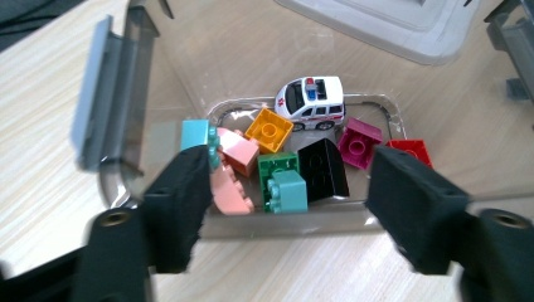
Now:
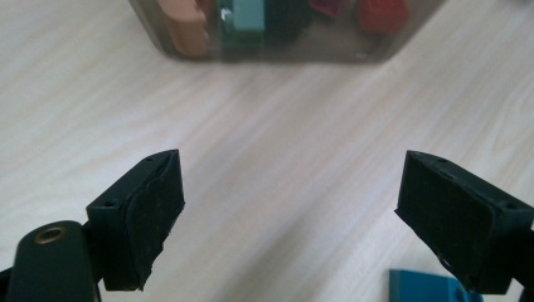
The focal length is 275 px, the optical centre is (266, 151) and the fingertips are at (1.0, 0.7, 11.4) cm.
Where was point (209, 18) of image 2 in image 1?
[257, 206]
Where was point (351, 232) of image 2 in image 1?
out of view
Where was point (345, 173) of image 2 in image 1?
out of view
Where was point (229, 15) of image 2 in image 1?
[276, 203]
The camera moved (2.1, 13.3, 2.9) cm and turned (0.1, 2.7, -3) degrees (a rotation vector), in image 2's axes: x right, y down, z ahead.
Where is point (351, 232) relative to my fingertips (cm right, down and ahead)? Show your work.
In image 1: out of view, so can't triangulate
Depth ~ 17.1 cm
Right of the camera = (x - centre x) * depth / focal length = (351 - 266) * 17.1 / 275 = 5.3 cm
Down from the camera = (y - centre y) * depth / focal length = (232 - 151) * 17.1 / 275 = 5.0 cm
Offset = (right, down, depth) - fingertips = (5.3, 5.0, 17.1) - (1.0, 0.7, 11.4) = (4.3, 4.3, 5.7) cm
Between the fingers? no
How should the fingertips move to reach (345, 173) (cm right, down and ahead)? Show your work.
In image 1: out of view, so can't triangulate
Depth ~ 18.6 cm
Right of the camera = (x - centre x) * depth / focal length = (345 - 266) * 18.6 / 275 = 5.3 cm
Down from the camera = (y - centre y) * depth / focal length = (173 - 151) * 18.6 / 275 = 1.5 cm
Offset = (right, down, depth) - fingertips = (5.3, 1.5, 18.6) - (1.0, 0.7, 11.4) = (4.3, 0.8, 7.2) cm
Between the fingers? no
